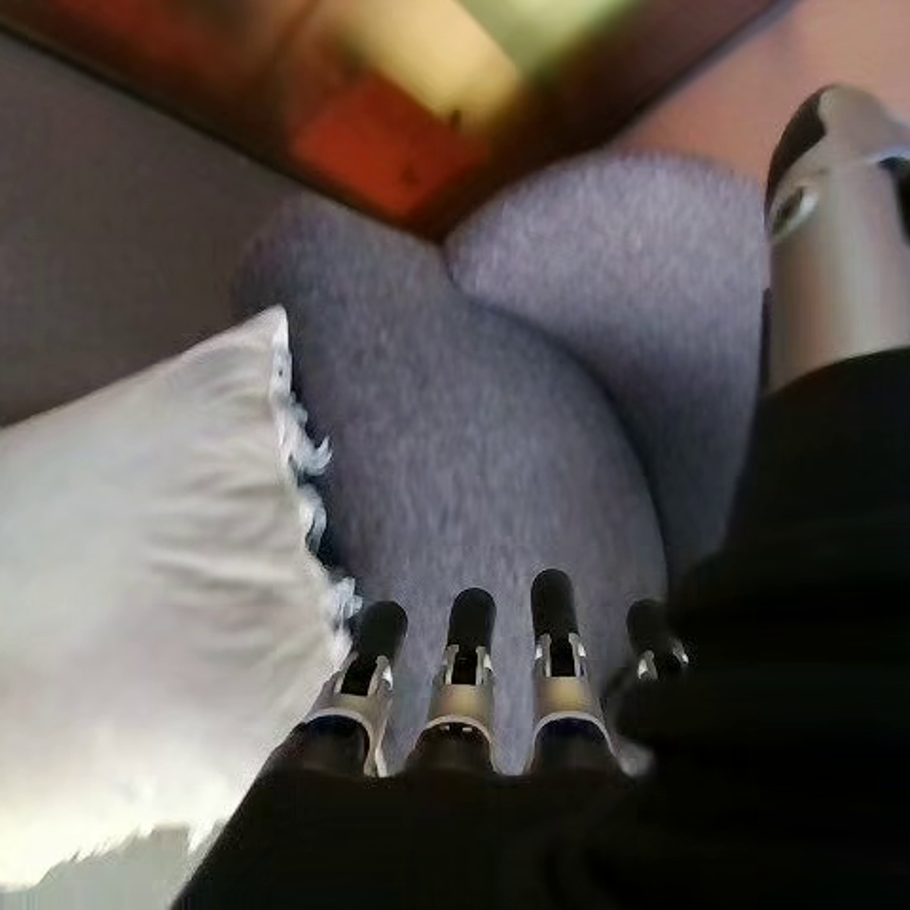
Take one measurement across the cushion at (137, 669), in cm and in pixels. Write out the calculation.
Real size ≈ 32.6 cm
Edges: (71, 403), (177, 826)
Apparent size = √((177 - 71)² + (826 - 403)²) = 436 px
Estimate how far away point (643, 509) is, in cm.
88.0
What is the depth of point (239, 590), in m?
0.40
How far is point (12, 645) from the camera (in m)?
0.40
